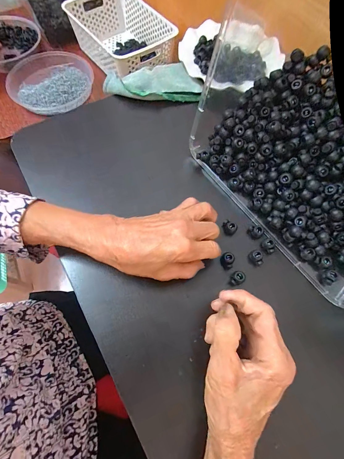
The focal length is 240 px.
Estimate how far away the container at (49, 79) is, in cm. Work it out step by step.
Opposite edges: (5, 82), (93, 82)
Physical size ≈ 26.1 cm
Apparent size = 93 − 5 = 88 px
Distance from the camera = focal length × physical size / apparent size = 240 × 26.1 / 88 = 71.2 cm
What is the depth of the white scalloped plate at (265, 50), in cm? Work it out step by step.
Opposite edges: (180, 42), (281, 68)
Physical size ≈ 18.5 cm
Apparent size = √((281 − 180)² + (68 − 42)²) = 104 px
Distance from the camera = focal length × physical size / apparent size = 240 × 18.5 / 104 = 42.7 cm
